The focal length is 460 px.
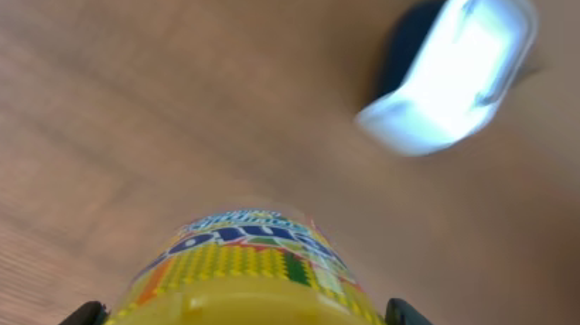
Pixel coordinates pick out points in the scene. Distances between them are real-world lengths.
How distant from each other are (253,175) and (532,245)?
361mm

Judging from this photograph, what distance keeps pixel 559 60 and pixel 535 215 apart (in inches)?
6.70

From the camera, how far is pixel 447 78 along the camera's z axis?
36.7 centimetres

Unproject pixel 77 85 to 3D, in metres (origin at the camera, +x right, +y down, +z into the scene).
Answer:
(-0.127, -0.046, 0.264)

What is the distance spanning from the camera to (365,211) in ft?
1.27

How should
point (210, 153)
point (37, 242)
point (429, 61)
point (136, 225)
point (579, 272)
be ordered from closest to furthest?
point (37, 242) < point (136, 225) < point (210, 153) < point (429, 61) < point (579, 272)

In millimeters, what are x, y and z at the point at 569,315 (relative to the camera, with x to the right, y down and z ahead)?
(320, 177, 555)

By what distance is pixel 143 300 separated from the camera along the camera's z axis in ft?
0.20

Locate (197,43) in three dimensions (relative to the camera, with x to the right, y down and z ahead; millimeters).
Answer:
(-64, -83, 313)

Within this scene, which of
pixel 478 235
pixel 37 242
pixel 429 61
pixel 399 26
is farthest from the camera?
pixel 478 235

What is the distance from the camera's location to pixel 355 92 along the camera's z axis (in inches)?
15.53

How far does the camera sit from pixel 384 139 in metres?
0.41

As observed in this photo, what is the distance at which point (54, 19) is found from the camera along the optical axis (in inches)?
10.24

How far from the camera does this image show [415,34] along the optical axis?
384 millimetres

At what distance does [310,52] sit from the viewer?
1.215 ft

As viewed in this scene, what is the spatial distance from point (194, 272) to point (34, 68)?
24.0 centimetres

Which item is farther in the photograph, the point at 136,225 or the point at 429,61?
the point at 429,61

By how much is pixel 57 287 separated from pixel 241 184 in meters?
0.13

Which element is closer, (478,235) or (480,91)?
(480,91)

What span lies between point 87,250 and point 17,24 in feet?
0.45

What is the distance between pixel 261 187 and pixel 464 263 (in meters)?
0.24

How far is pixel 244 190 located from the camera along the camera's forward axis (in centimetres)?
32.2

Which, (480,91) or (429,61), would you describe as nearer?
(429,61)
